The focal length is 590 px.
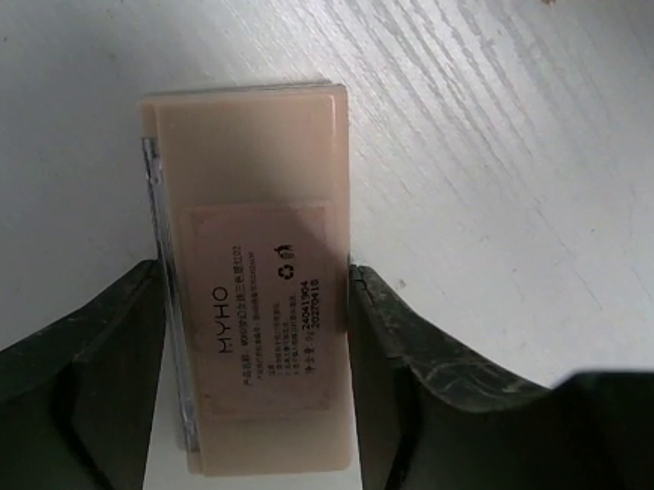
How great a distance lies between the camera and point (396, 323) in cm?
10.3

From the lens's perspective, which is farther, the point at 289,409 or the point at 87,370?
the point at 289,409

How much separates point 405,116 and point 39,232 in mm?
93

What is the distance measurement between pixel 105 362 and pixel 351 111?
0.08 metres

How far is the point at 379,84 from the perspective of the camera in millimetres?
139

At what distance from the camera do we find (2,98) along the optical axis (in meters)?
0.12

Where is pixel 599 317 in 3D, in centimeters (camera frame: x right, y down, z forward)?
(7.9, 2.1, 17.9)

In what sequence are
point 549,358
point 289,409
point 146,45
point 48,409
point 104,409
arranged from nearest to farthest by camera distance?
point 48,409 → point 104,409 → point 146,45 → point 289,409 → point 549,358

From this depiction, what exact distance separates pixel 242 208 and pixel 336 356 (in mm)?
46

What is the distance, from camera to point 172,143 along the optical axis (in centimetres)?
12.5

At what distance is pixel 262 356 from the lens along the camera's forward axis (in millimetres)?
148

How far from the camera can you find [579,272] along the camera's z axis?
6.75 inches

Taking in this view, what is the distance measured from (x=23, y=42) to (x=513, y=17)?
0.366 ft

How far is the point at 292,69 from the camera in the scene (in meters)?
0.13

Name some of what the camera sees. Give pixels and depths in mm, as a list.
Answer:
- peach-pink compact [253,298]: 142 mm

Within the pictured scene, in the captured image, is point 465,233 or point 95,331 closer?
point 95,331

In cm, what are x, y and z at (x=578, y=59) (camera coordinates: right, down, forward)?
(6.1, -4.5, 14.6)

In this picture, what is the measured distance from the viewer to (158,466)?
17.3cm
